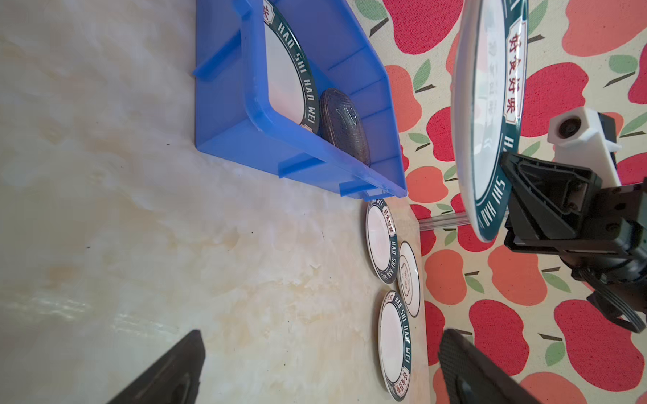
Work out how far the point at column 260, row 328 is from the camera's viewpoint. Report lengths in cm. Roughly is fine. Leave out the unit. Answer: 24
Not the pixel distance, the real one: how far is the point at column 611, row 214 from the point at column 245, row 249? Report lengths in cm. Roughly is fine. Leave out the unit. Answer: 32
What depth does the camera see the point at column 301, row 336 at? Report lengths in cm. Roughly is fine. Leave out the unit. Answer: 29
depth of the point at column 200, row 146
Report lengths in cm. Roughly is fine. Leave out the unit. Answer: 21
Compute the depth of the point at column 99, row 152 in camera coordinates. Report lengths in cm. Roughly is fine. Leave out the unit. Answer: 16
how far the point at column 260, row 328 from the point at column 99, row 152
Report lengths in cm. Roughly is fine. Leave out the unit. Answer: 19
